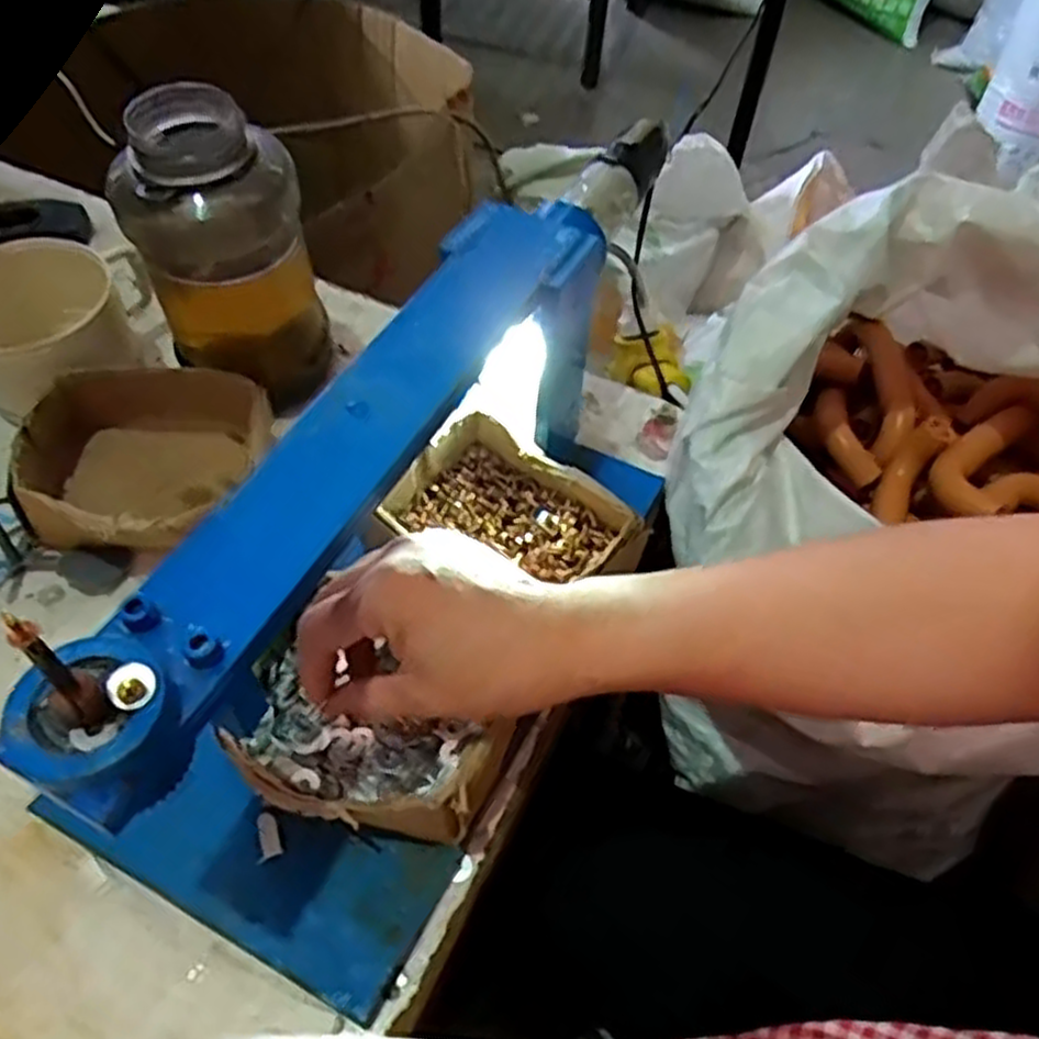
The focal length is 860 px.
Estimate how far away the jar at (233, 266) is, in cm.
54.2
